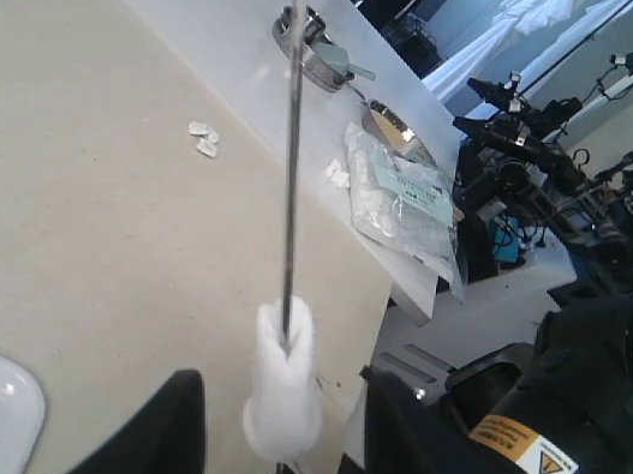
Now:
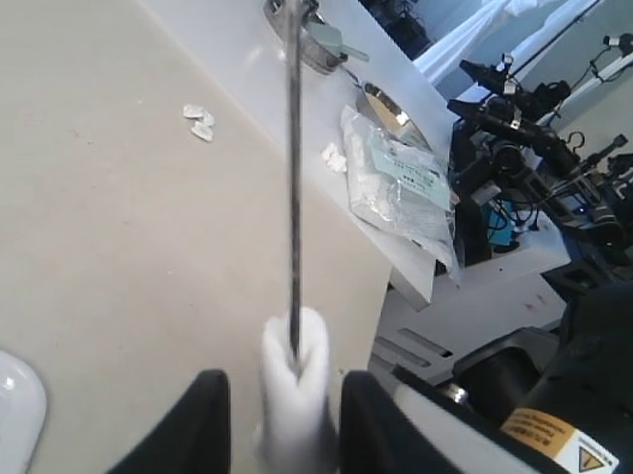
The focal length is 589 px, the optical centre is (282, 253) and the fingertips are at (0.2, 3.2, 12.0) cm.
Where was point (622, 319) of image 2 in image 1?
[589, 333]
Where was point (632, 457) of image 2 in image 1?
[590, 463]
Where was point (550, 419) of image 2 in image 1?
[516, 425]
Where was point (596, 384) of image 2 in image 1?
[559, 394]
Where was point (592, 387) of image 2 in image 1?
[558, 396]
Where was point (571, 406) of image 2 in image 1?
[536, 414]
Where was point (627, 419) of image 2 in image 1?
[589, 427]
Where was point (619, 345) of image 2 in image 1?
[583, 357]
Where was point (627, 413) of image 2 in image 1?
[589, 422]
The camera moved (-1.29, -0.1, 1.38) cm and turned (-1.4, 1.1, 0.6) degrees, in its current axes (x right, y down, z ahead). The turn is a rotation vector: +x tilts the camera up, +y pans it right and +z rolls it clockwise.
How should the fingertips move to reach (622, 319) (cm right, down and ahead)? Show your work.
Same point in image 1: (589, 333)
Lens distortion: small
Corrected for the turn = (589, 333) rotated by (1.4, -1.1, -0.6) degrees = (575, 315)
Shift in x = 575 - 622 = -47 px
Pixels from centre = 575 - 282 = 293 px
Depth = (focal length * move right - pixels from centre * move ahead) / shift = (589 * (-1.29) - 293 * 1.38) / (-47) = (-759.81 - 404.34) / (-47) = -1164.15 / (-47) = 24.8 cm
Right of the camera: about 14.2 cm
Down from the camera: about 2.8 cm
From the fingertips = (right, down, depth) - fingertips = (14.2, 2.8, 24.8) - (0.2, 3.2, 12.0) = (14.0, -0.4, 12.8) cm
Between the fingers? no
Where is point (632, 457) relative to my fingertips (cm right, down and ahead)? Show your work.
Same point in image 1: (590, 463)
Lens distortion: small
Corrected for the turn = (590, 463) rotated by (1.4, -1.1, -0.6) degrees = (575, 442)
Shift in x = 575 - 632 = -57 px
Pixels from centre = 575 - 282 = 293 px
Depth = (focal length * move right - pixels from centre * move ahead) / shift = (589 * (-1.29) - 293 * 1.38) / (-57) = (-759.81 - 404.34) / (-57) = -1164.15 / (-57) = 20.4 cm
Right of the camera: about 11.9 cm
Down from the camera: about 7.0 cm
From the fingertips = (right, down, depth) - fingertips = (11.9, 7.0, 20.4) - (0.2, 3.2, 12.0) = (11.7, 3.8, 8.4) cm
Between the fingers? no
